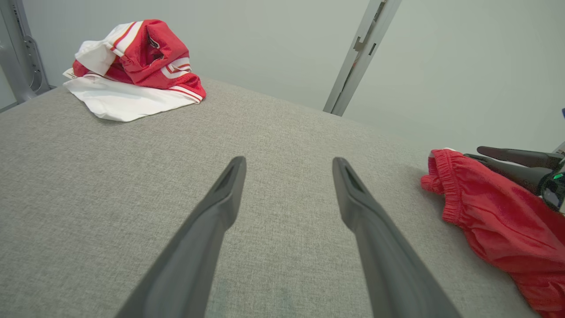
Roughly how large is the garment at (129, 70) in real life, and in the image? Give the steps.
Physical span: about 16.9 cm
Edge pixels: (67, 87), (188, 56)
Apparent span = sqrt((188 - 67)^2 + (87 - 56)^2) = 125 px
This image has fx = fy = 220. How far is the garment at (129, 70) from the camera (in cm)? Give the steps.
Depth = focal length * physical span / apparent span = 220 * 16.9 / 125 = 29.7 cm
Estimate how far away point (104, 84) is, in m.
0.289
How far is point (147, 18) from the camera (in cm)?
59.9
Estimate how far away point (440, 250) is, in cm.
23.1
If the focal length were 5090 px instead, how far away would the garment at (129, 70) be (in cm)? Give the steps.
Depth = focal length * physical span / apparent span = 5090 * 16.9 / 125 = 688.2 cm
